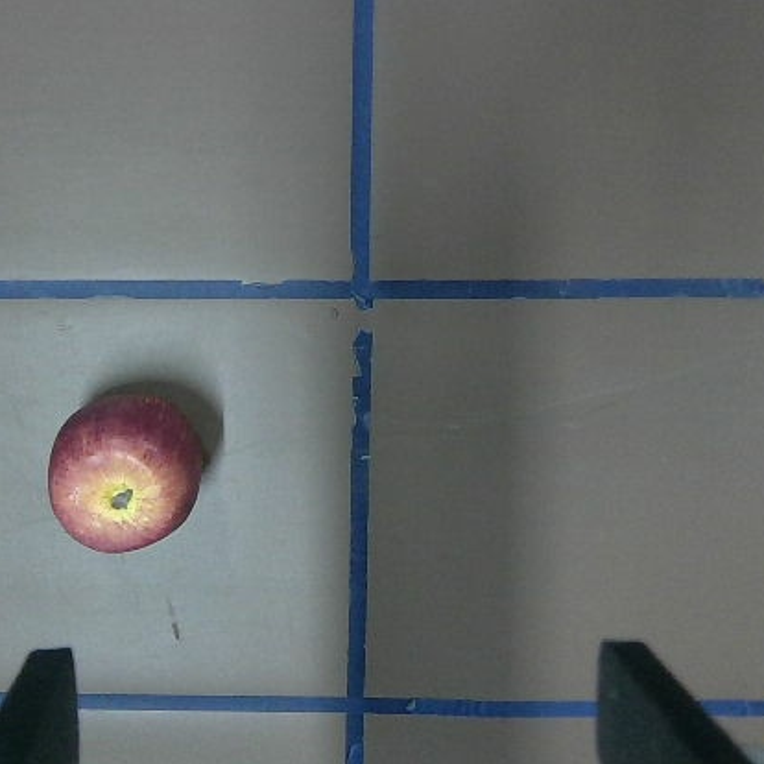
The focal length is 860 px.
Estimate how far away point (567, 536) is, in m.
0.465
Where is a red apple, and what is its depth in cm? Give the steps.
Pixel: (126, 473)
Opposite edges: (125, 393), (125, 552)
Apparent span = 552 - 393 = 159 px
Real span: about 7.6 cm
Distance from the camera = focal length * real span / apparent span = 860 * 7.6 / 159 = 41.1 cm
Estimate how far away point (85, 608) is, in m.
0.483
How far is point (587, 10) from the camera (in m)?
0.413
